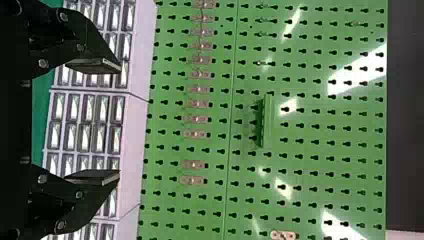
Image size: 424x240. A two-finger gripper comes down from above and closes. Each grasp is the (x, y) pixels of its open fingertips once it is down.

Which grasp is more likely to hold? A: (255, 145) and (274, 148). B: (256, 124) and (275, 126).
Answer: B

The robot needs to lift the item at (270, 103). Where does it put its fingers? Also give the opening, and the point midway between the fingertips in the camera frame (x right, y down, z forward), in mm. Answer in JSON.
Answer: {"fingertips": [[258, 123], [274, 124]], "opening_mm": 47, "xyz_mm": [161, 6, 653]}

